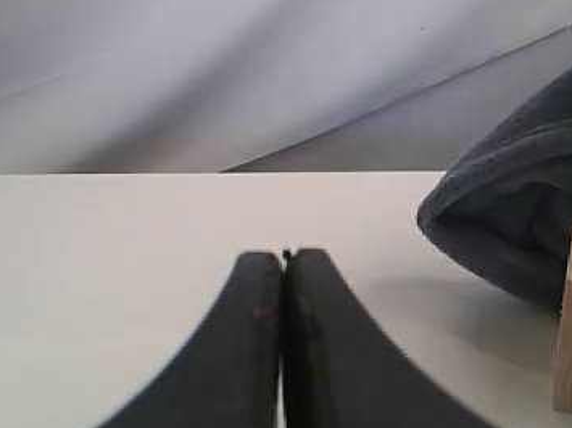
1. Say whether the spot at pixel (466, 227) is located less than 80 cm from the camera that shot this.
Yes
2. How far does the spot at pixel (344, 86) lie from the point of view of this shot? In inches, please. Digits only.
28
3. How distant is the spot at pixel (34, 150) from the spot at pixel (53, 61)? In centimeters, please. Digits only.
9
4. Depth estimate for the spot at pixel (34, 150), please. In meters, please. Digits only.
0.72
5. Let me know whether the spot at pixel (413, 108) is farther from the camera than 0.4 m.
Yes
